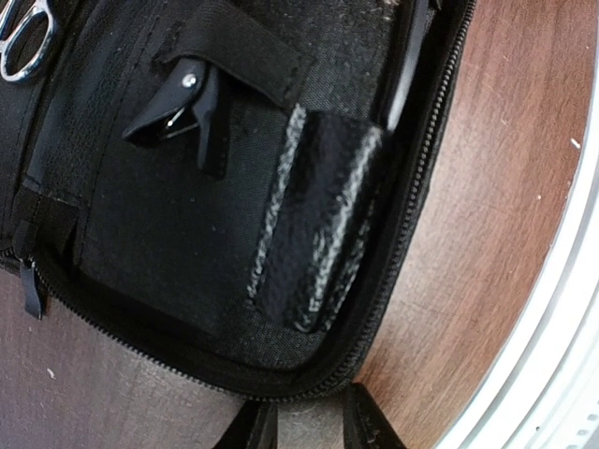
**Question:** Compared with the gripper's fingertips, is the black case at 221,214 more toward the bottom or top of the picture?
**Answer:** Top

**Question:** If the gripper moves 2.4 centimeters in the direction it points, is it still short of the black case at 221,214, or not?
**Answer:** Nope

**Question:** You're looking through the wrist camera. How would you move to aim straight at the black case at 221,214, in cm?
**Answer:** Left by 2.4 centimeters; up by 5.8 centimeters

